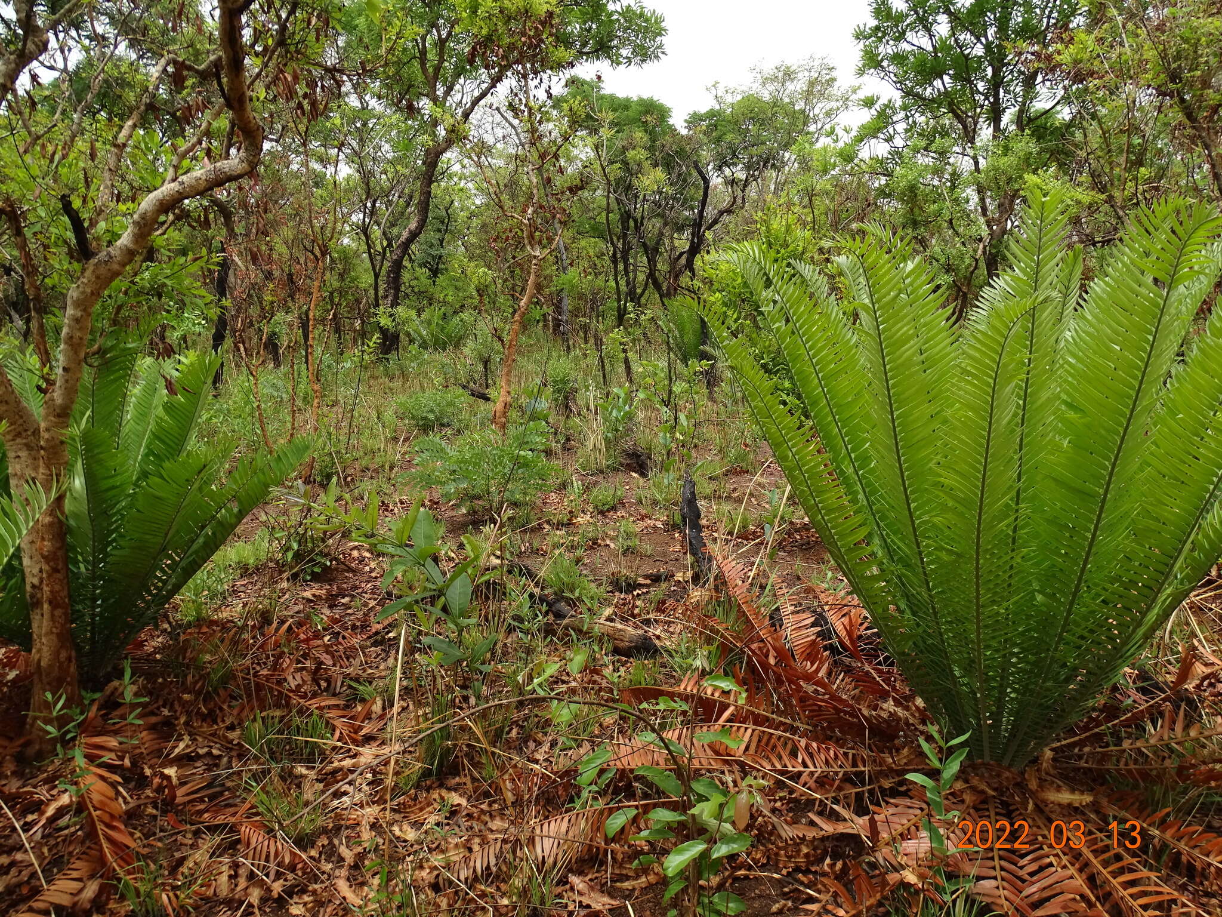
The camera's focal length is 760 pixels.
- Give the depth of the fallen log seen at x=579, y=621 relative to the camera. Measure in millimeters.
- 3022 mm
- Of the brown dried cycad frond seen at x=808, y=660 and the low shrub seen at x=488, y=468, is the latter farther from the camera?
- Yes
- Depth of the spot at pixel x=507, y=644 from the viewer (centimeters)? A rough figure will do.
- 288 cm
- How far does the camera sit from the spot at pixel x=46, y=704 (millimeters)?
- 2242 mm
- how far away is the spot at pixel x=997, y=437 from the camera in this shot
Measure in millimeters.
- 1770 mm
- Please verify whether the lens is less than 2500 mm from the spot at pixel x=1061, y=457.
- Yes
